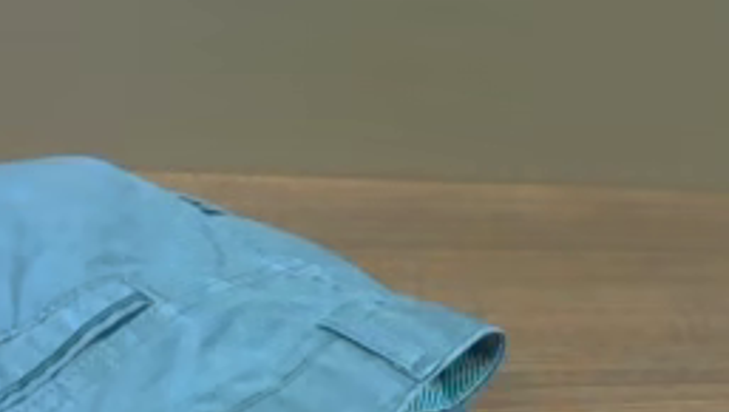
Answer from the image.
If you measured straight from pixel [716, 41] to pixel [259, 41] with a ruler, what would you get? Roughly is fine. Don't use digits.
Twenty-nine centimetres.

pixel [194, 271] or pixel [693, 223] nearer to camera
Pixel [194, 271].

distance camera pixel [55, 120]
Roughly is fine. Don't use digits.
Sixty-two centimetres.

